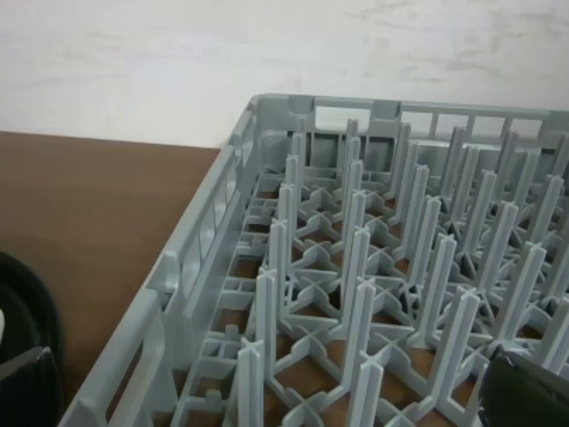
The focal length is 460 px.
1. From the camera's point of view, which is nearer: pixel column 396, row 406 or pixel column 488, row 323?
pixel column 396, row 406
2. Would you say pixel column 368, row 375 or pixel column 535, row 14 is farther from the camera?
pixel column 535, row 14
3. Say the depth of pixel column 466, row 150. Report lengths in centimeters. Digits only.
49.8
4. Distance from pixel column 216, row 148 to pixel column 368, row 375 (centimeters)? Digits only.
48.4
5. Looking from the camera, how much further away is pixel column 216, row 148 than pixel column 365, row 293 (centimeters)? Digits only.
38.7
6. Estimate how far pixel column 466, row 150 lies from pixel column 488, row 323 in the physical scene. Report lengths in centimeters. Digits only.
22.1
